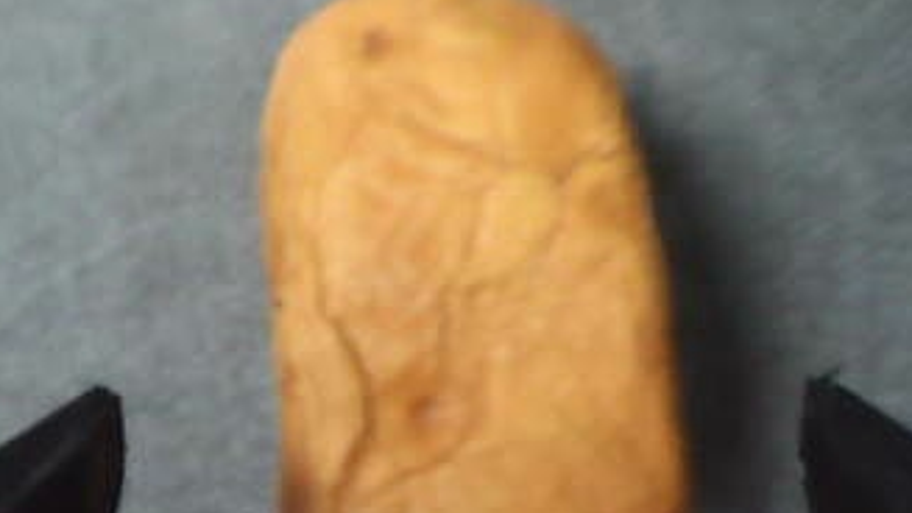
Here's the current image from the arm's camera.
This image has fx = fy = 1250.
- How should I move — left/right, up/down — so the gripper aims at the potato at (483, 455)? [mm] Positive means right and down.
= (1, 8)
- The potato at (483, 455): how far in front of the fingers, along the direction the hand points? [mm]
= 6
